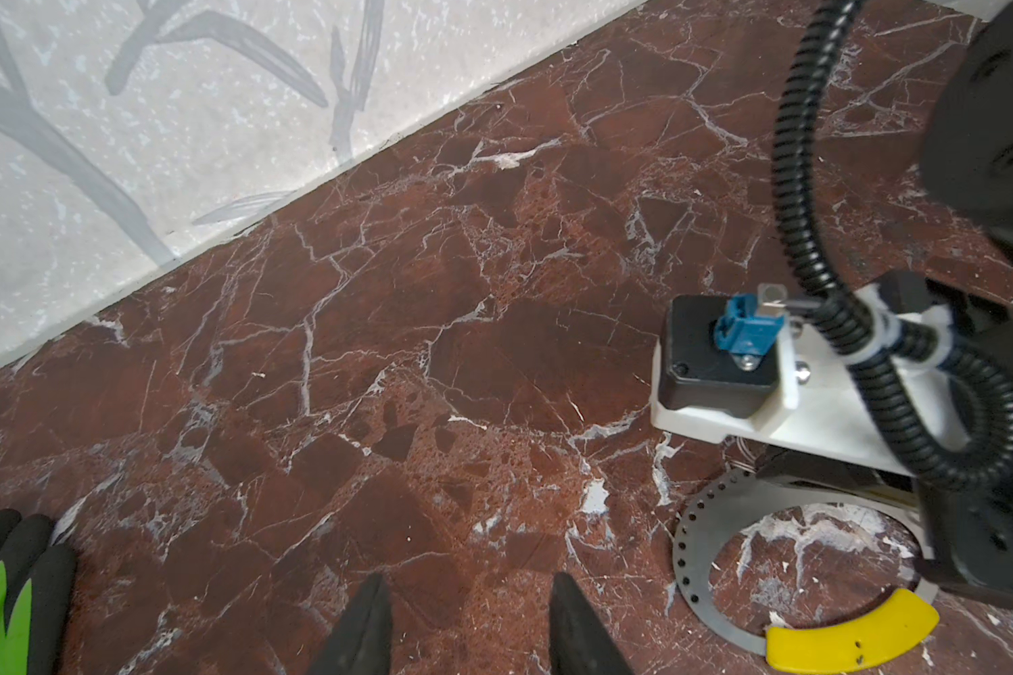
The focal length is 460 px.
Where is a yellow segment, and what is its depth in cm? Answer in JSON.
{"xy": [846, 647], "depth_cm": 21.8}
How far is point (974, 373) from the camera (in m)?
0.123
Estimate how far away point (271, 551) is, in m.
0.283
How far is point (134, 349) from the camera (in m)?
0.384
